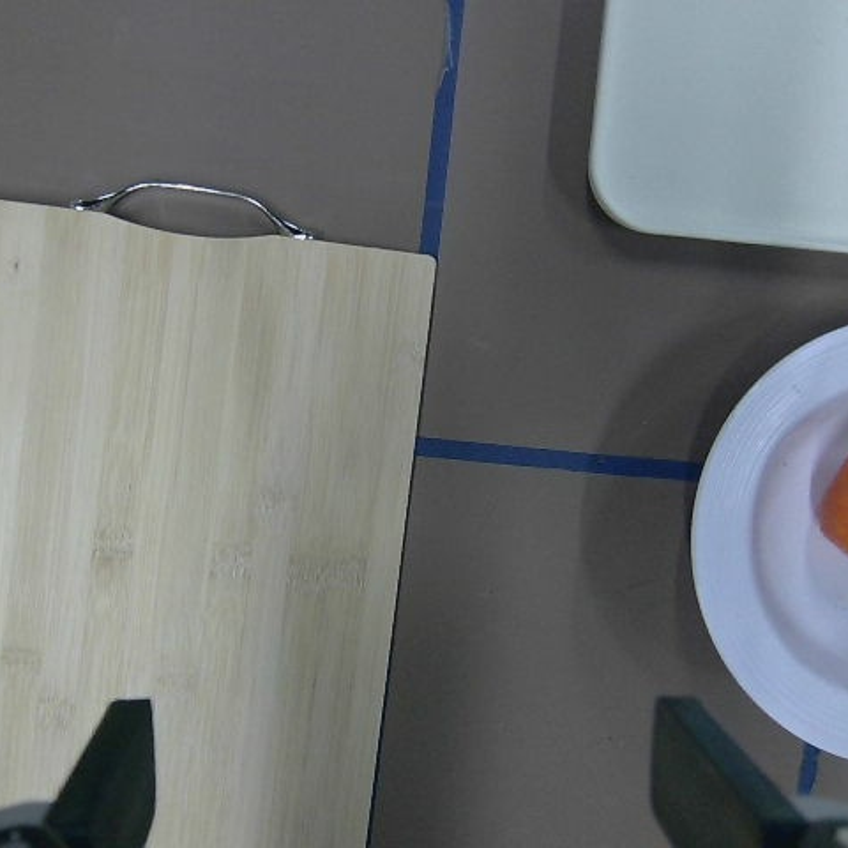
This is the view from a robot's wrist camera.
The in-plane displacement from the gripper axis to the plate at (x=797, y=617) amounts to 23.1 centimetres right and 7.1 centimetres down.
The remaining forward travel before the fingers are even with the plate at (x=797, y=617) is 26.2 centimetres.
